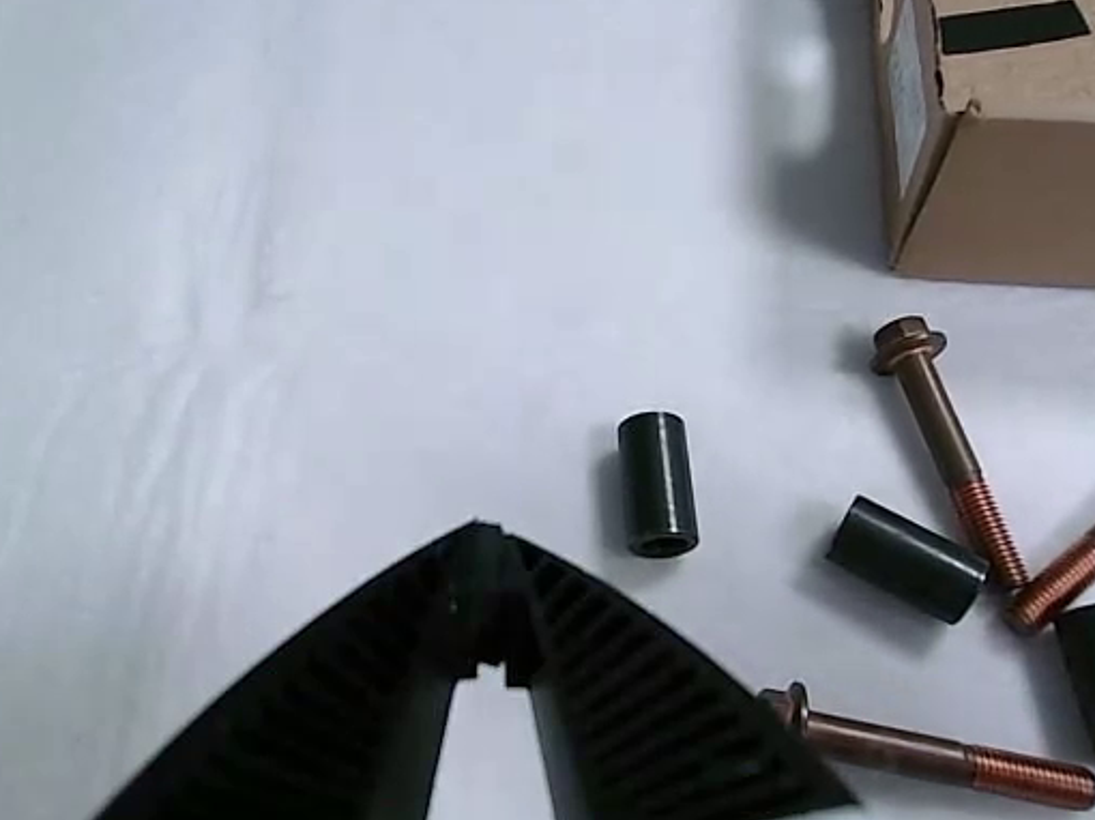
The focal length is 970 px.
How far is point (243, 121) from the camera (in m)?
0.342
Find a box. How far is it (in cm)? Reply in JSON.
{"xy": [1068, 183], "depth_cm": 24.7}
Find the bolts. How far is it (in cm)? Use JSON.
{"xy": [950, 449], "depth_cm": 25.1}
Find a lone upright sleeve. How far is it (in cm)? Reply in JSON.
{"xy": [658, 484], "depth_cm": 24.7}
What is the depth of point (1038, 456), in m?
0.259
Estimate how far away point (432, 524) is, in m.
0.259
